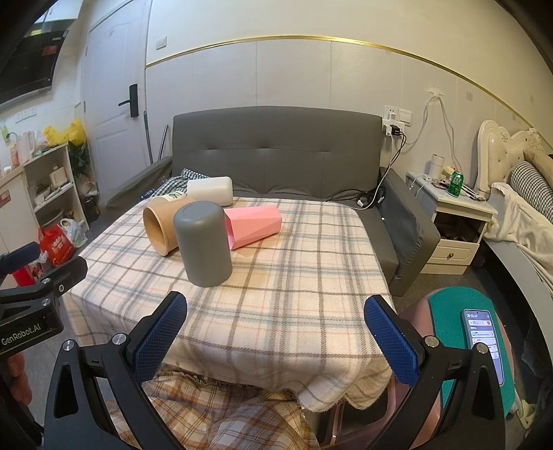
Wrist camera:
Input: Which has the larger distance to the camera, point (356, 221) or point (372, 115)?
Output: Point (372, 115)
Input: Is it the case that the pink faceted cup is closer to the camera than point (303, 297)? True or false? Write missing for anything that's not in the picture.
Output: False
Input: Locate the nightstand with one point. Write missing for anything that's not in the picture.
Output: (453, 222)
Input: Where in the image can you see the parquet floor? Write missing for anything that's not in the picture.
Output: missing
